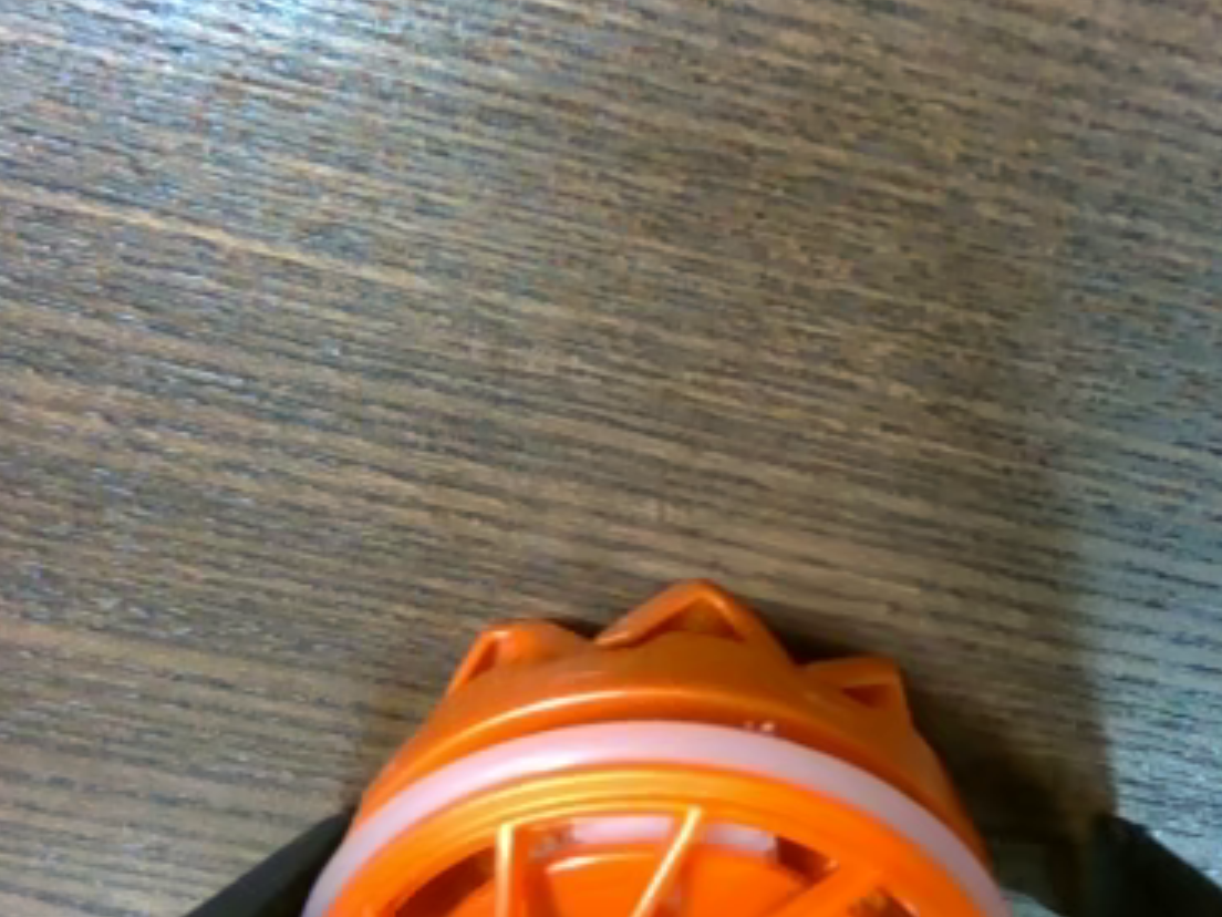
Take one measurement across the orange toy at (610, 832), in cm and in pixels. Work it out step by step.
True span ≈ 4.2 cm
Edges: (350, 832), (971, 832)
Span in pixels = 971 − 350 = 621 px
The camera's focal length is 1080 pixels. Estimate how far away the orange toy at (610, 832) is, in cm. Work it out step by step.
Distance = focal length × true span / span in pixels = 1080 × 4.2 / 621 = 7.3 cm
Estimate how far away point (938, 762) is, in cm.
8.4
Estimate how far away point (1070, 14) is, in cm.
7.1
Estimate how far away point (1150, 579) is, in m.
0.087
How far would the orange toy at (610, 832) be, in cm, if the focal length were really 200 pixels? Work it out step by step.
Distance = focal length × true span / span in pixels = 200 × 4.2 / 621 = 1.4 cm
